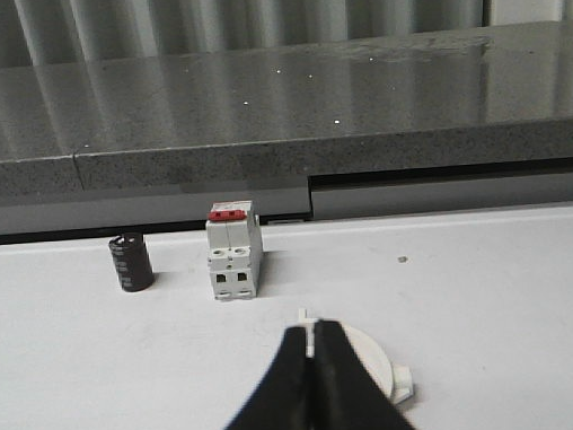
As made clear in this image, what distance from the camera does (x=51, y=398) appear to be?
1.288 feet

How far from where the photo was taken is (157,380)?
15.58 inches

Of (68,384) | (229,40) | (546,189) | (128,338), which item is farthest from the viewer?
(229,40)

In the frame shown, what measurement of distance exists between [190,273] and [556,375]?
31.8cm

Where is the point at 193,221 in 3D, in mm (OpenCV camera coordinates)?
(-99, 7, 600)

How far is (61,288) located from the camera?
1.735 ft

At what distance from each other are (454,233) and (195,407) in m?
0.30

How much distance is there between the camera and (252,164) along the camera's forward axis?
0.55 meters

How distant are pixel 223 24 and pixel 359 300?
2.644 feet

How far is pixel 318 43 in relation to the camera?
1.07m

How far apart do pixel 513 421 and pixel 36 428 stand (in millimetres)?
298

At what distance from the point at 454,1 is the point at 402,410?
3.017ft

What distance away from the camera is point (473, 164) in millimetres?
538

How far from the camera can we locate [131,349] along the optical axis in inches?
17.03

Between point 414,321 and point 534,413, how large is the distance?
0.11m

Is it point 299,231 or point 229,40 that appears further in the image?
point 229,40

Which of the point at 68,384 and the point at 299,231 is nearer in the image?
the point at 68,384

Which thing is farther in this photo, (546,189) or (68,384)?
(546,189)

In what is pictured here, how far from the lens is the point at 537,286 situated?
44.2 cm

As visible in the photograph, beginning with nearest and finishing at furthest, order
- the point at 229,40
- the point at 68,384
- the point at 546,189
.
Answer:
1. the point at 68,384
2. the point at 546,189
3. the point at 229,40

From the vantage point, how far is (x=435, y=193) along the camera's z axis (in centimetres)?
56.9

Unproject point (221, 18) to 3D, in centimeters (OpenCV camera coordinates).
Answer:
(-12.6, -38.3, 109.6)

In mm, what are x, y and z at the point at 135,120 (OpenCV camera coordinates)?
(-177, -112, 666)
